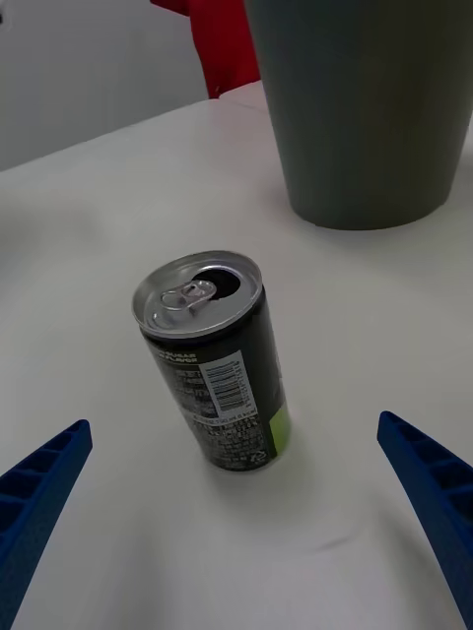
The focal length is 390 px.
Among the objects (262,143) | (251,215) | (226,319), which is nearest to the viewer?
(226,319)

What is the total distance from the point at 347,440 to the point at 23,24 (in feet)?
5.30

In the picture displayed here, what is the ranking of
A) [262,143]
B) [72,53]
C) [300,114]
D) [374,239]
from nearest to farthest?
1. [300,114]
2. [374,239]
3. [262,143]
4. [72,53]

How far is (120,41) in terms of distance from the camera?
135.9 cm

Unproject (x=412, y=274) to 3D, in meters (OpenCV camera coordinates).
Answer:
(0.135, -0.033, 0.288)

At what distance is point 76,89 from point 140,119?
246 millimetres

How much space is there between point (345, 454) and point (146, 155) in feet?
1.95

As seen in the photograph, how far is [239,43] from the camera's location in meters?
0.95

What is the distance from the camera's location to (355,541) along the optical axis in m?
0.16

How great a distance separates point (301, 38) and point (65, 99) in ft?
4.69

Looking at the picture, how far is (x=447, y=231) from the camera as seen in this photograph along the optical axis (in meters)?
0.32

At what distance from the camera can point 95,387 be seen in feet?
0.84

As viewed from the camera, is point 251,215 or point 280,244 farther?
point 251,215

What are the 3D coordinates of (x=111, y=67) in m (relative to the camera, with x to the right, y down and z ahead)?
(-0.438, -0.912, 1.390)

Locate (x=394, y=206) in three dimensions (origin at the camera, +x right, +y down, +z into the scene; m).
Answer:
(0.137, -0.094, 0.325)

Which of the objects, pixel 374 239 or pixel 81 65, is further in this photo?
pixel 81 65

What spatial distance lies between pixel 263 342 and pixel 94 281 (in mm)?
259

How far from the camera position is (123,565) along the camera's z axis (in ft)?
0.56

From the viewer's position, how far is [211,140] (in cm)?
62.7

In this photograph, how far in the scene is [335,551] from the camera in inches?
6.36

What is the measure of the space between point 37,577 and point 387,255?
30.4cm

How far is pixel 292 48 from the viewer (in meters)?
0.27

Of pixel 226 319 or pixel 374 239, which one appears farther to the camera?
pixel 374 239
